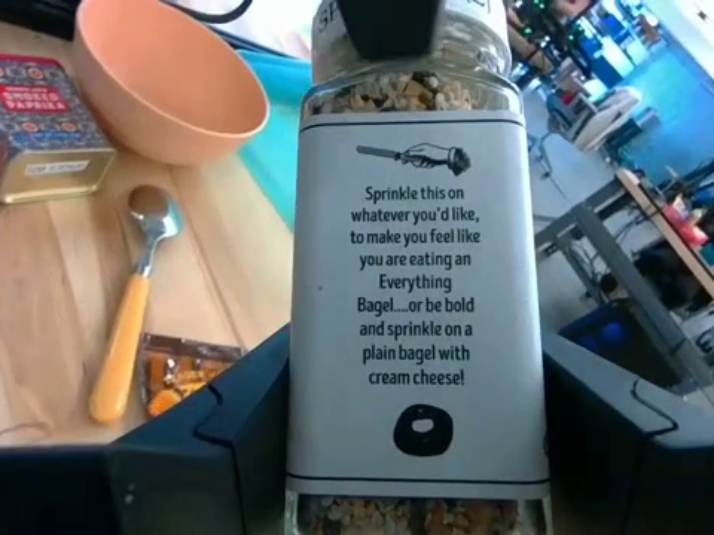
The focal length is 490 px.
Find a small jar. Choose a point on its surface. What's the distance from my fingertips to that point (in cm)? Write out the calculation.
Where the fingertips would meet: at (417, 346), depth ≈ 10.9 cm
Small jar: at (449, 86), depth ≈ 9.0 cm
Ahead = object depth - fingertip depth = 9.0 - 10.9 = -1.9 cm
Right of the fingertips ≈ 0.4 cm
Down from the fingertips ≈ -5.1 cm
Total distance = √(ahead² + right² + down²) = √((-1.9)² + 0.4² + (-5.1)²) = 5.5 cm
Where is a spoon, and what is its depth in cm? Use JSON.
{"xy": [152, 205], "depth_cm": 36.1}
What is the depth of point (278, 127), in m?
0.539
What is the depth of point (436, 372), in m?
0.079
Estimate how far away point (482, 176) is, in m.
0.086
